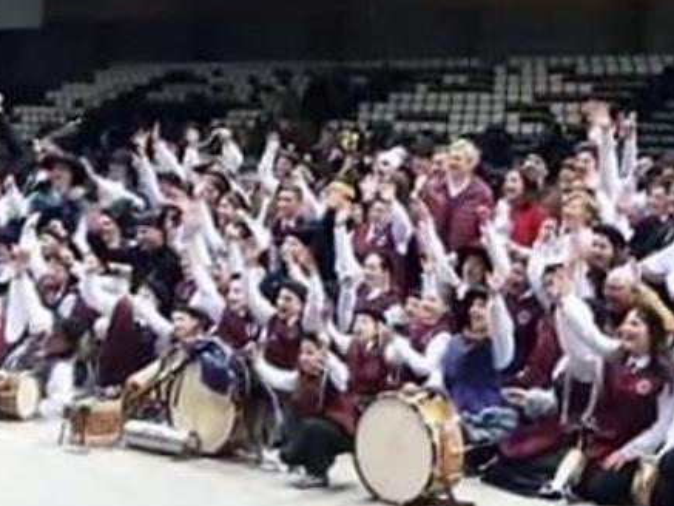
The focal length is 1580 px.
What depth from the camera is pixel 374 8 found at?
82.1 feet

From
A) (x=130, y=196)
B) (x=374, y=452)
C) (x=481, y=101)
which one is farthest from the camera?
(x=481, y=101)

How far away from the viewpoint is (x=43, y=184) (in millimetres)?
13573

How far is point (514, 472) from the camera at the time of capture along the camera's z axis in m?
8.22

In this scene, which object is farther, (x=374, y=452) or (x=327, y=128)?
(x=327, y=128)

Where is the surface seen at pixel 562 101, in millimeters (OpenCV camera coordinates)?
(3030, -2046, 21125)

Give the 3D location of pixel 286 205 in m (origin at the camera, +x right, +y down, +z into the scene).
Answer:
(-0.37, -0.34, 11.44)

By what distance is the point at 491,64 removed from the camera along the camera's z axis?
24.4 meters

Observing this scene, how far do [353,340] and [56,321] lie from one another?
2.89m

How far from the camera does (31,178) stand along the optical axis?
1406 cm

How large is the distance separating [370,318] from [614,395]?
60.0 inches

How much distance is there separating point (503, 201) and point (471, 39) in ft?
49.7

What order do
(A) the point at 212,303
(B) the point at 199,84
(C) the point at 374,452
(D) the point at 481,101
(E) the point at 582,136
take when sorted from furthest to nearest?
(B) the point at 199,84 > (D) the point at 481,101 > (E) the point at 582,136 > (A) the point at 212,303 > (C) the point at 374,452

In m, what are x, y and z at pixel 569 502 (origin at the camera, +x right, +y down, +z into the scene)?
(1.18, 1.26, 7.90)

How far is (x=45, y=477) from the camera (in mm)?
8323

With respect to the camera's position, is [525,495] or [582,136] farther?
[582,136]

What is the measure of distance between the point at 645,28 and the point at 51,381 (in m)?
14.7

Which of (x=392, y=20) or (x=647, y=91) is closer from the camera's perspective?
(x=647, y=91)

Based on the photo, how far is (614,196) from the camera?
1037 centimetres

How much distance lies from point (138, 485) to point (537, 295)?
2.42 metres

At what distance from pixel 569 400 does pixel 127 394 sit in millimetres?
2694

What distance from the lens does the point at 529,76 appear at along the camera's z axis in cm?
2247

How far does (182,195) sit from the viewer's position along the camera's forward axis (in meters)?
12.0
